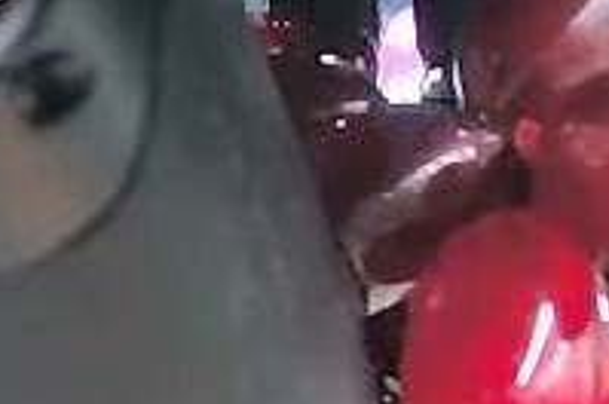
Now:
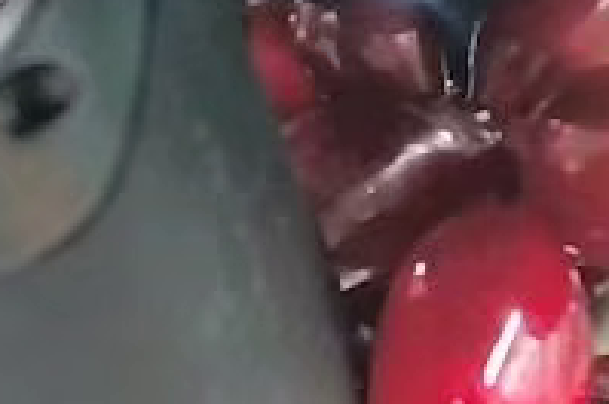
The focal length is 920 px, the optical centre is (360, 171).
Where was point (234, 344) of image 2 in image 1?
moved
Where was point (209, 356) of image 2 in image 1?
moved
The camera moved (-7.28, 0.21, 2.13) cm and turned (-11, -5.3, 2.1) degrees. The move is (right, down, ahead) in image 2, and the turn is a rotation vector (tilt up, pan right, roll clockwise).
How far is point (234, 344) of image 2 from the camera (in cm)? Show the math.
Same point in image 1: it moved, so can't triangulate
Depth ≈ 6.3 cm
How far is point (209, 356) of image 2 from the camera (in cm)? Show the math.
Same point in image 1: it moved, so can't triangulate
Depth ≈ 6.2 cm
